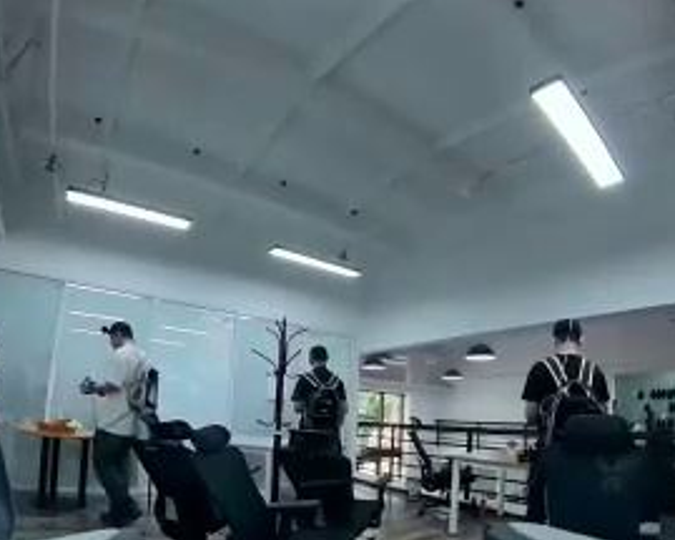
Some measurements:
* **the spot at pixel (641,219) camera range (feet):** 11
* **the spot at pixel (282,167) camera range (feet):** 14
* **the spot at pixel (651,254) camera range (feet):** 10
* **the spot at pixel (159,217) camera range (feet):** 11
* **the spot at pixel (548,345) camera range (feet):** 16
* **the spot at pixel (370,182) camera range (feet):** 14
